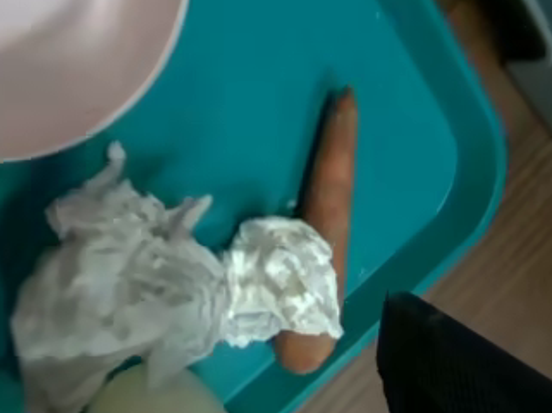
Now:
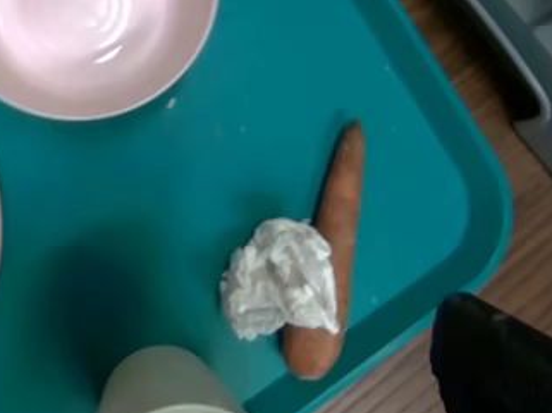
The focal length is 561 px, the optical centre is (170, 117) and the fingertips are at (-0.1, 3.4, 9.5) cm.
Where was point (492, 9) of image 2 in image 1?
out of view
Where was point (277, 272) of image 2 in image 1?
[272, 280]
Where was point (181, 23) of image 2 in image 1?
out of view
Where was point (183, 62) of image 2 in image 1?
[152, 65]
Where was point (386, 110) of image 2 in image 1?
[377, 68]
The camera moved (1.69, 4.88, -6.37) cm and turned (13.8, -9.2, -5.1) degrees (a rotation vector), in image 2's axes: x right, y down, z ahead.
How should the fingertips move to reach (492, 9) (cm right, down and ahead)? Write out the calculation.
Match in image 1: out of view, so can't triangulate
Depth ≈ 26.1 cm
Right of the camera ≈ 15.2 cm
Down from the camera ≈ -5.1 cm
From the fingertips = (right, down, depth) - fingertips = (15.2, -5.1, 26.1) - (-0.1, 3.4, 9.5) = (15.3, -8.5, 16.6) cm
Would the fingertips close on that exact spot? no
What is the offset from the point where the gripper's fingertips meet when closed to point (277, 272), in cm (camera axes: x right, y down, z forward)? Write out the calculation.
Match in image 1: (272, 280)
Lens distortion: small
Corrected for the turn = (272, 280) rotated by (-13.8, 9.2, 5.1) degrees = (362, 467)
Parallax in y = 467 - 272 = 195 px
Pixels from centre = 467 - 117 = 350 px
Depth = (focal length · move down - pixels from centre · move ahead) / parallax = (561 · 4.88 - 350 · (-6.37)) / 195 = (2737.68 - (-2229.5)) / 195 = 4967.18 / 195 = 25.5 cm
Right of the camera = (x - centre x) · depth / focal length = (277 - 170) · 25.5 / 561 = 4.9 cm
Down from the camera = (y - centre y) · depth / focal length = (272 - 117) · 25.5 / 561 = 7.0 cm
From the fingertips = (right, down, depth) - fingertips = (4.9, 7.0, 25.5) - (-0.1, 3.4, 9.5) = (5.0, 3.6, 16.0) cm
Would the fingertips close on that exact spot? no
